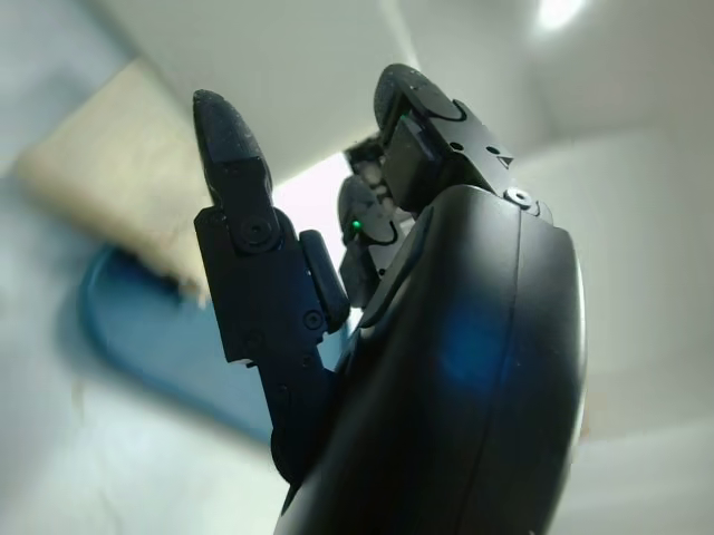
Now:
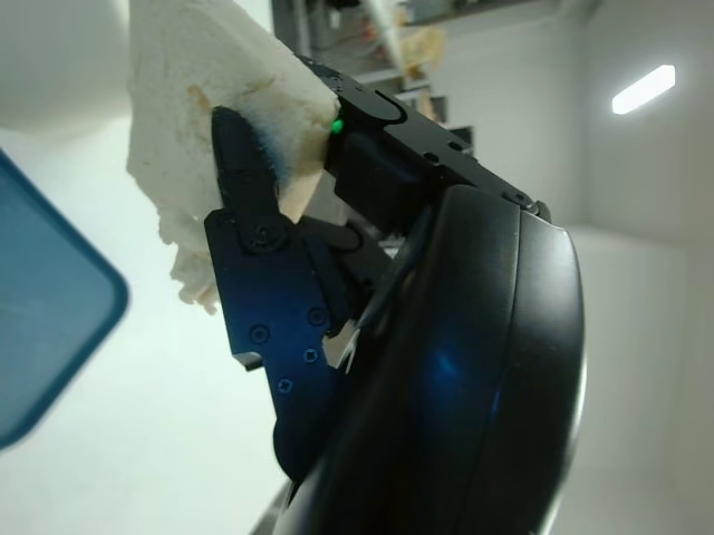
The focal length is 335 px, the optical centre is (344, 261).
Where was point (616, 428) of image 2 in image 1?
[666, 316]
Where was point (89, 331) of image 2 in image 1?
[337, 349]
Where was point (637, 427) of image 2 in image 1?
[685, 308]
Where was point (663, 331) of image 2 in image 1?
[677, 211]
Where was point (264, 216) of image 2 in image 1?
on the gripper
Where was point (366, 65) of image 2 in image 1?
hidden
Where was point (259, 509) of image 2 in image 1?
hidden
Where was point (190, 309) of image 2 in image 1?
hidden
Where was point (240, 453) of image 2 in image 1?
hidden
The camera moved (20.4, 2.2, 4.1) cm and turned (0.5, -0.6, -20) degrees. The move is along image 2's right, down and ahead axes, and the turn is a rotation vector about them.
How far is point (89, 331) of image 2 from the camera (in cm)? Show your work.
Match in image 1: (337, 349)
Lens distortion: small
Without the rotation = (337, 349) rotated by (-0.5, 0.6, 20) degrees = (310, 345)
Parallax in x = 310 - 89 = 221 px
Pixels from centre = 310 - 344 = -34 px
Depth = (focal length * move right - pixels from centre * move ahead) / parallax = (335 * 20.4 - (-34) * 4.1) / 221 = (6834 - (-139.4)) / 221 = 6973.4 / 221 = 31.6 cm
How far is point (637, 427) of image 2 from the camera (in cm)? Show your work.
Match in image 1: (685, 308)
Lens distortion: too large to triangulate
Depth: about 296.8 cm
